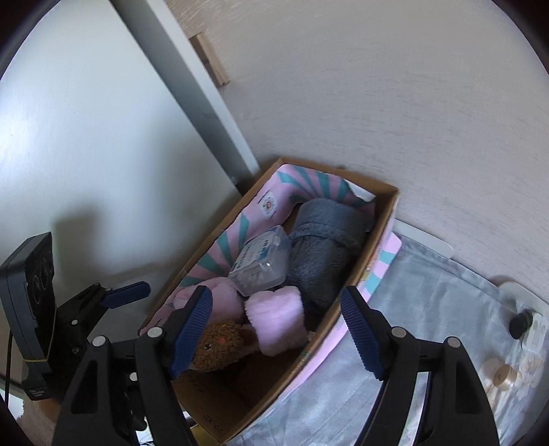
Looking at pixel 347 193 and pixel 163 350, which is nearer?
pixel 163 350

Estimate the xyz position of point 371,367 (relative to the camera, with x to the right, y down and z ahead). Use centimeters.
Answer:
(3.8, 5.4, 6.4)

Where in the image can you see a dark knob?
(520,323)

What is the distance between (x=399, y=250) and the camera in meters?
0.23

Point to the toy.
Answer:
(216, 347)

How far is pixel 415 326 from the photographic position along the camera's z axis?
0.596 feet

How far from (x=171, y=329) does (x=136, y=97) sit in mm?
174

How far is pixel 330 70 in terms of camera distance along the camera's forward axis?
0.13 metres

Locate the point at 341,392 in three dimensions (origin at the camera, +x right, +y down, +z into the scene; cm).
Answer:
(7.8, 18.8, 18.2)

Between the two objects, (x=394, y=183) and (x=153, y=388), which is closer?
(x=153, y=388)

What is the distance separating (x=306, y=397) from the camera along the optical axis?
194mm

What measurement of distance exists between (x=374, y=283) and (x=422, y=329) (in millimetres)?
85

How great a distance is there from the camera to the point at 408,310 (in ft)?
0.64

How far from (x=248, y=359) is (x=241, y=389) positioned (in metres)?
0.05

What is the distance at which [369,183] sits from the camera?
0.676 feet

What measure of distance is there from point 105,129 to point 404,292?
343mm

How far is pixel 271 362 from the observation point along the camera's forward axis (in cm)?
23.3

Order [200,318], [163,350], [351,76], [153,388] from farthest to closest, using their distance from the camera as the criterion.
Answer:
[351,76] > [200,318] > [163,350] > [153,388]

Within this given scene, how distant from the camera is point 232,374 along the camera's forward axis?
239 mm
